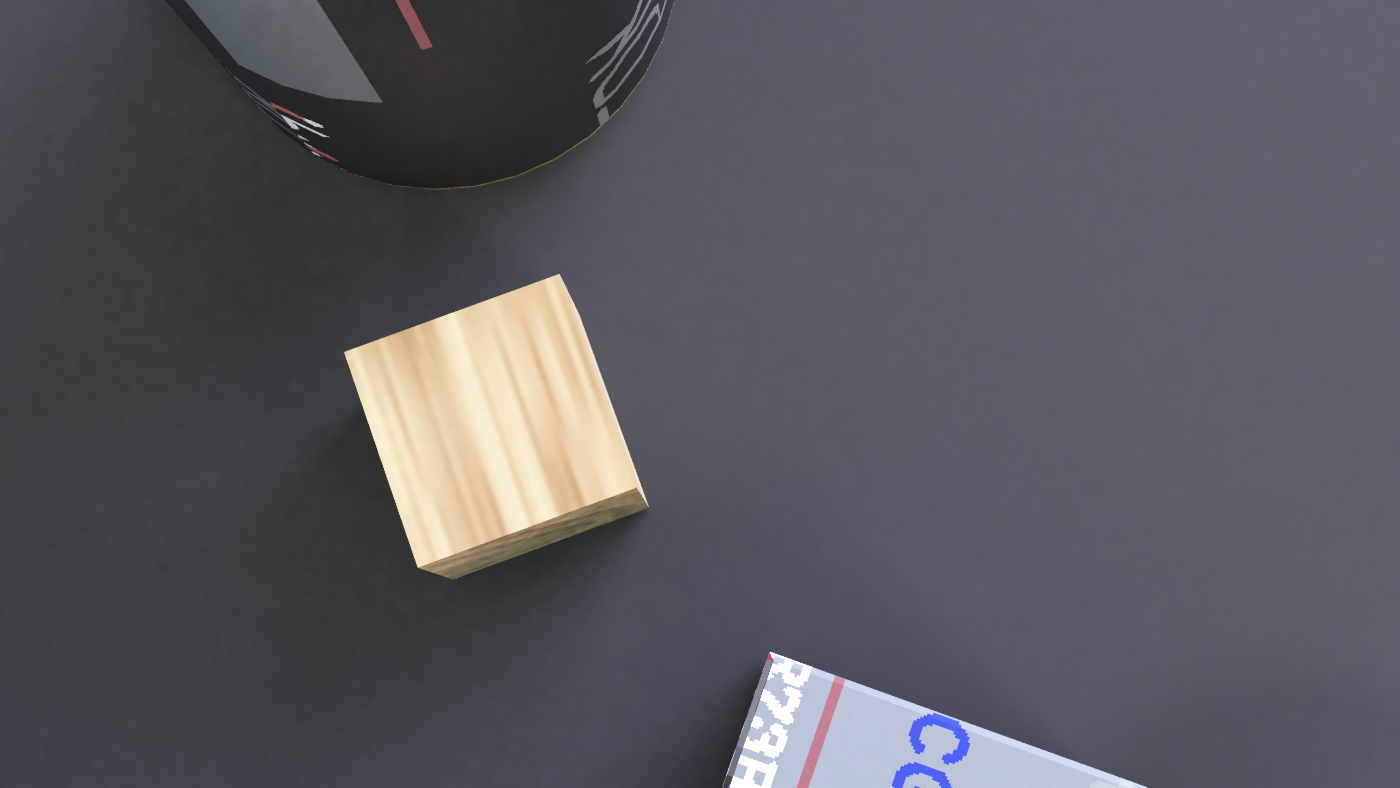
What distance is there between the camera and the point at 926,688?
268 millimetres

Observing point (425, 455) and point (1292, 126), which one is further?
point (1292, 126)

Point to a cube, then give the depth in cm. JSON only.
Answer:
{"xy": [495, 430], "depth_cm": 24.6}

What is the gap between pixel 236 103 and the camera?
0.282 m

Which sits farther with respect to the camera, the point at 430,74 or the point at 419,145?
the point at 419,145

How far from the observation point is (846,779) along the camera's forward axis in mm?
228

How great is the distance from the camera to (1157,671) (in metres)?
0.267

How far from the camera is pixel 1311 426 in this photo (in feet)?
0.891

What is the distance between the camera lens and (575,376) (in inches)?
9.71

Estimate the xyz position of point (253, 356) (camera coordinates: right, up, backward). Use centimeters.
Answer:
(-6.2, 0.5, -27.7)

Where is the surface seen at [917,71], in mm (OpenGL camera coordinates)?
(30, 45, -280)

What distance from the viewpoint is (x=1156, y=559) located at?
0.270 meters

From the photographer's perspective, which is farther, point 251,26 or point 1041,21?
point 1041,21

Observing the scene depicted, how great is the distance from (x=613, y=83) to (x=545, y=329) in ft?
0.124

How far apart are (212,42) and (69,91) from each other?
6.1 centimetres

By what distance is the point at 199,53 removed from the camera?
0.930ft

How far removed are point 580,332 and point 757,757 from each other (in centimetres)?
5.7

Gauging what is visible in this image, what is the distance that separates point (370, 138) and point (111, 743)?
3.54 inches
